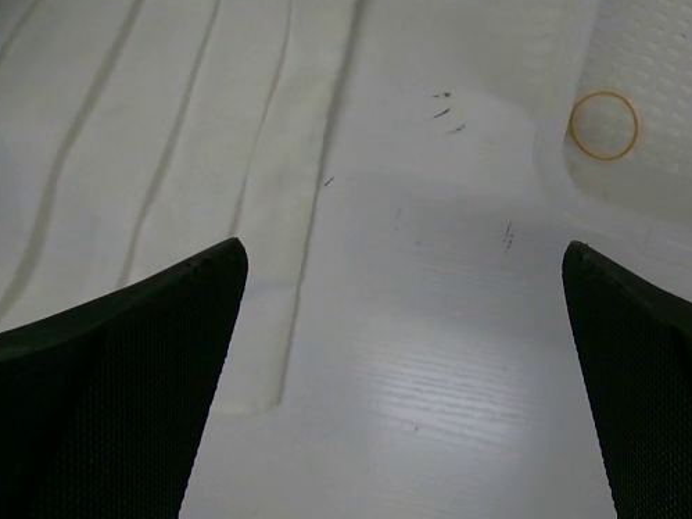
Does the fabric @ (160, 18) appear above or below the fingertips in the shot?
The fabric @ (160, 18) appears above the fingertips in the shot.
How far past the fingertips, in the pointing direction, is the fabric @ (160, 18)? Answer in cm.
That'd be 18.9 centimeters.
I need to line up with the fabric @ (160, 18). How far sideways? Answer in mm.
Approximately 147 millimeters to the left.
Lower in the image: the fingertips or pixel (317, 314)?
Pixel (317, 314) is lower in the image.
